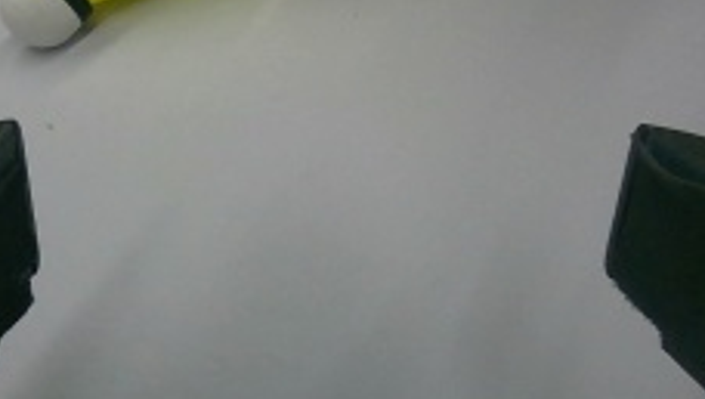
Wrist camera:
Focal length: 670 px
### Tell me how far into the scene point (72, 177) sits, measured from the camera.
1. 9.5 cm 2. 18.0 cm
2

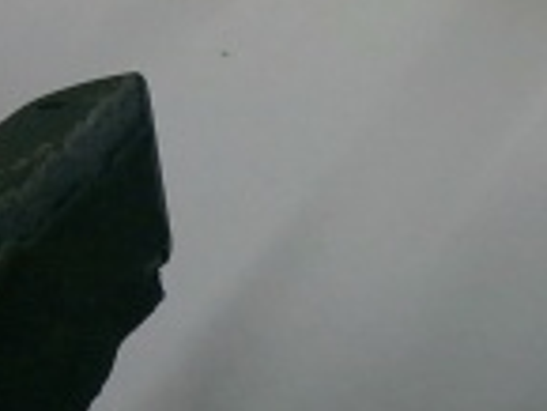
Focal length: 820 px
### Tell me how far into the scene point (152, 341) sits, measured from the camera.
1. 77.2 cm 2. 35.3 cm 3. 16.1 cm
3

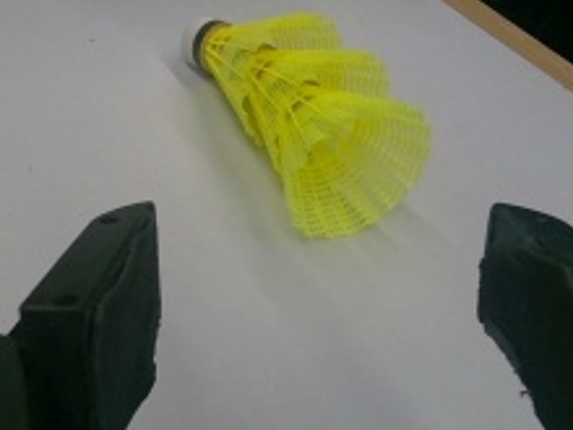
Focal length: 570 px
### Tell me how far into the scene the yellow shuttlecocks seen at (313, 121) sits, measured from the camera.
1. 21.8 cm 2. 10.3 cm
1

